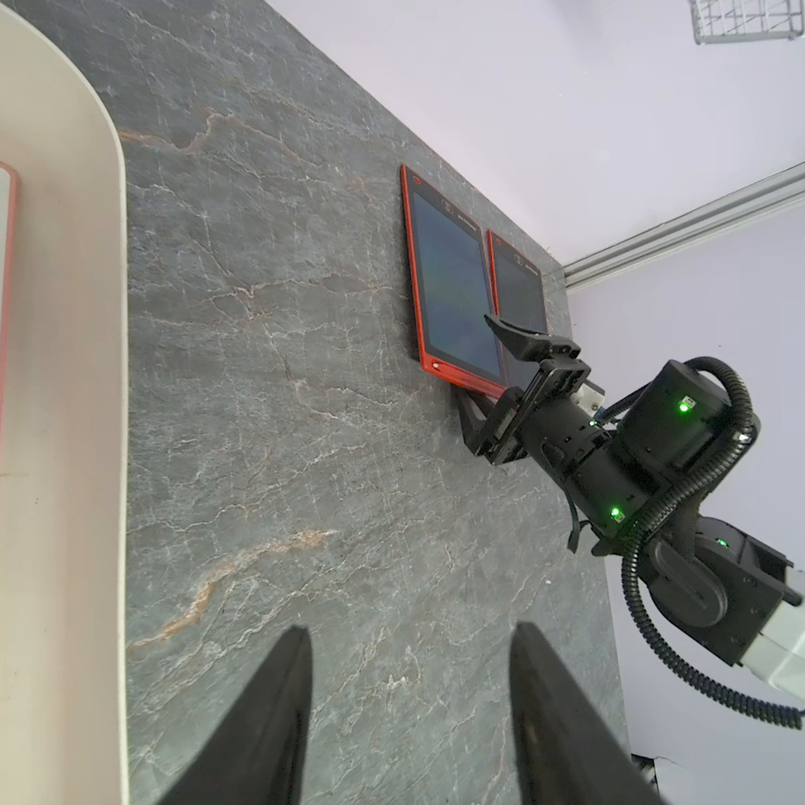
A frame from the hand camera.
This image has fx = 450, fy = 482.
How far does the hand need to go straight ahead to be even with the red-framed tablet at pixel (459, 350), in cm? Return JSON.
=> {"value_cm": 39.0}
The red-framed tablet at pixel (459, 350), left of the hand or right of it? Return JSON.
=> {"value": "right"}
